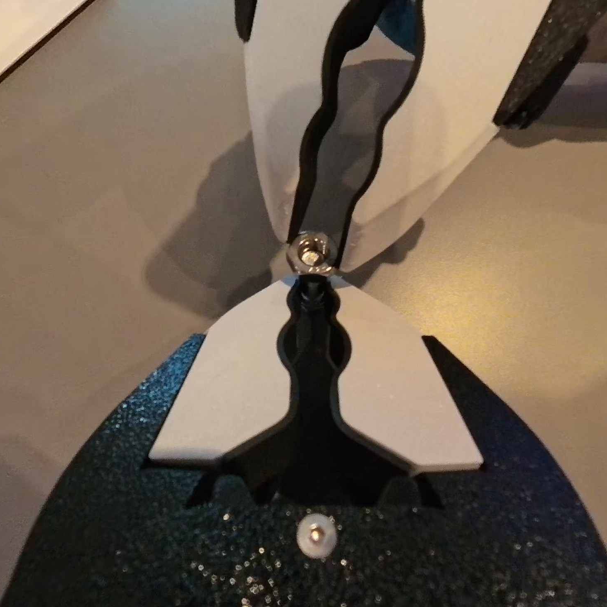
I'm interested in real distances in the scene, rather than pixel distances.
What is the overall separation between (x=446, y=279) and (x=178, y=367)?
0.124m

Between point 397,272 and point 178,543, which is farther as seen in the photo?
point 397,272

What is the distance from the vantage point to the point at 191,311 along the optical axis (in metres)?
0.154

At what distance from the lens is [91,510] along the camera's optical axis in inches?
2.24

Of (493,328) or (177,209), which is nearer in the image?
(493,328)

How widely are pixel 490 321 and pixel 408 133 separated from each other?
100mm

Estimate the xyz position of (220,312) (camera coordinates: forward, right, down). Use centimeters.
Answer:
(15.4, -3.8, 0.4)

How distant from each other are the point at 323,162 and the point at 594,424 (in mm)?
172

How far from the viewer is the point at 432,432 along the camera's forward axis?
6.8cm

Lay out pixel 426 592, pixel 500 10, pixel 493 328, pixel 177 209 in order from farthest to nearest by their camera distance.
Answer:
pixel 177 209
pixel 493 328
pixel 500 10
pixel 426 592

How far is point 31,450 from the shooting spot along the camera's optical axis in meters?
0.137

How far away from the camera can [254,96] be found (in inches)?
3.73

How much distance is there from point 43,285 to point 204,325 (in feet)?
0.263

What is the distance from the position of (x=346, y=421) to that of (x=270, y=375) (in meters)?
0.022

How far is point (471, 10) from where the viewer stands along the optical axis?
7.4 cm

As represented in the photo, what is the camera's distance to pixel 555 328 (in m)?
0.146

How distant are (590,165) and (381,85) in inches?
4.78

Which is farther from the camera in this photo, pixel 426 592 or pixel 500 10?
pixel 500 10

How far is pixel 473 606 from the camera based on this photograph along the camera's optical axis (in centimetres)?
4.2

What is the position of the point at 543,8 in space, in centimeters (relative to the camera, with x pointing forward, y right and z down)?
(7.0, 5.1, -6.3)

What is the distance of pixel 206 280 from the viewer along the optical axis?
0.159 m

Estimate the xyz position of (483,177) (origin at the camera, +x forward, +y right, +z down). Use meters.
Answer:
(0.172, 0.094, -0.066)

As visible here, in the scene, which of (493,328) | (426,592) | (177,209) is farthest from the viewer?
(177,209)
